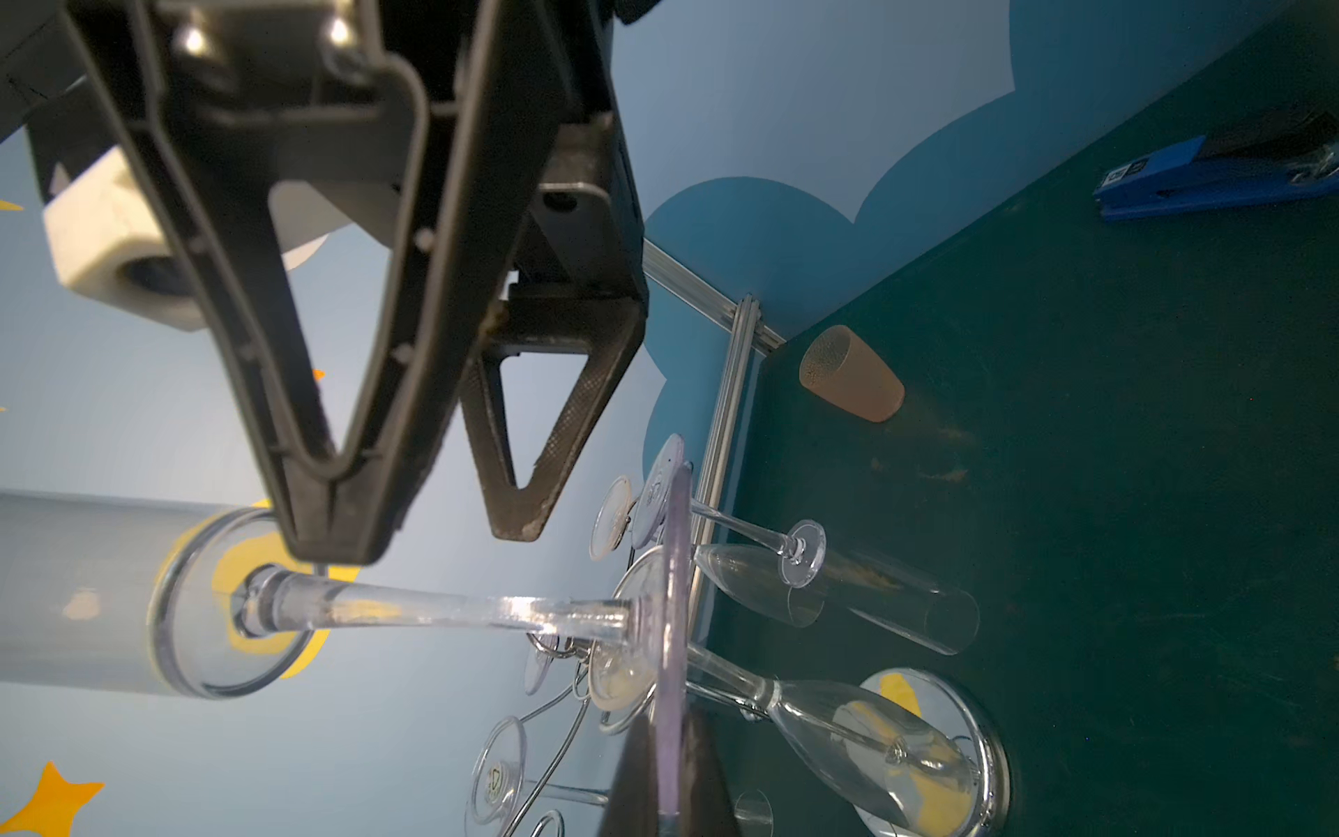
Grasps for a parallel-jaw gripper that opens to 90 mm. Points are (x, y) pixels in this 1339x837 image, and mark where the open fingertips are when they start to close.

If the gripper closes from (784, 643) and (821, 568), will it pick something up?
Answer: No

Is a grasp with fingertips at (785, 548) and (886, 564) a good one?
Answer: Yes

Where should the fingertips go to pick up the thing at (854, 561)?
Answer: [[796, 600], [856, 528]]

